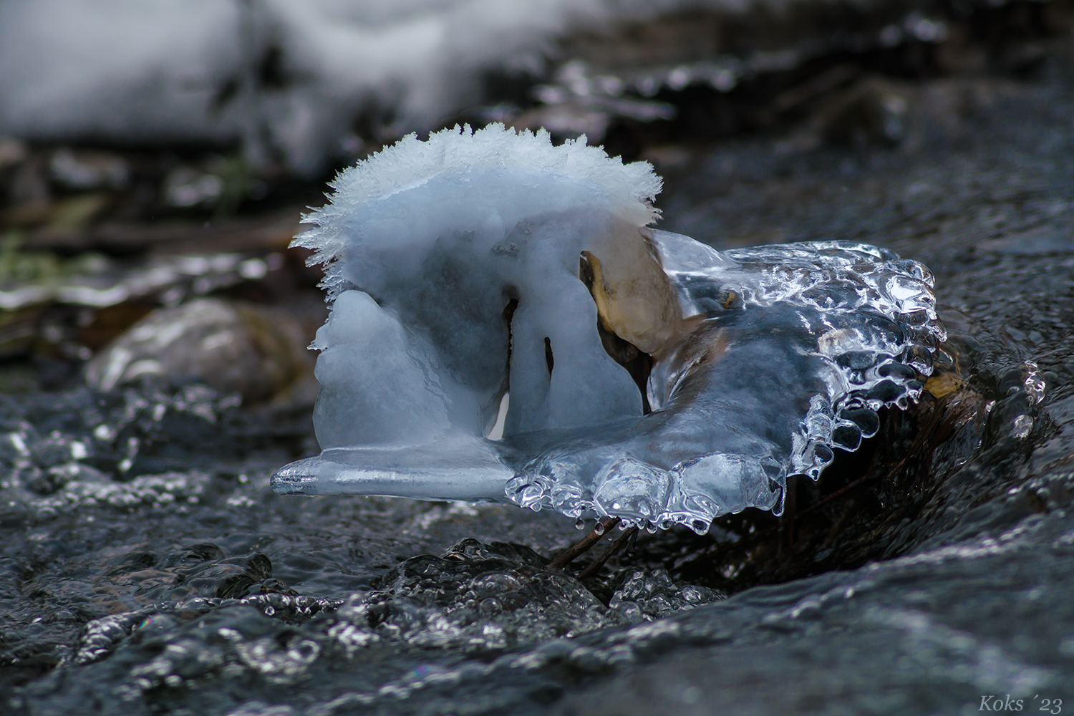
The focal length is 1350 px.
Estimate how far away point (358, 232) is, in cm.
33.0
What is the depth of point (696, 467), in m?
0.306
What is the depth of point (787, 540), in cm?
37.0
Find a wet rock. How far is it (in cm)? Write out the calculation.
Pixel: (208, 350)
Endpoints: (90, 361), (303, 348)
Size in the image = √((303 − 90)² + (361 − 348)²) = 213 px
Actual size ≈ 11.0 cm
Distance = focal length × actual size / size in the image = 1350 × 11.0 / 213 = 69.7 cm
